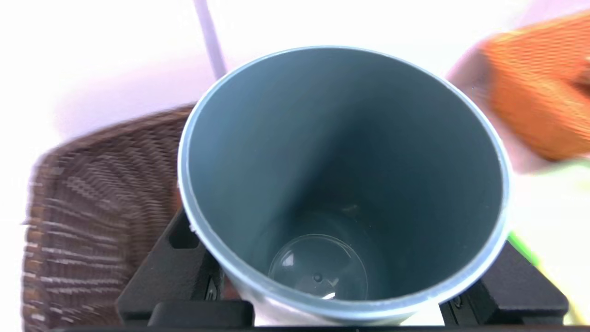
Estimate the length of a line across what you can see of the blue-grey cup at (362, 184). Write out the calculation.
Real span ~ 7.6 cm
Edge pixels: (180, 186), (508, 184)
Span in pixels = sqrt((508 - 180)**2 + (186 - 184)**2) = 328 px
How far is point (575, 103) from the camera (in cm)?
41.1
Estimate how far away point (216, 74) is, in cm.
28.8
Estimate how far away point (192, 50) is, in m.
0.259
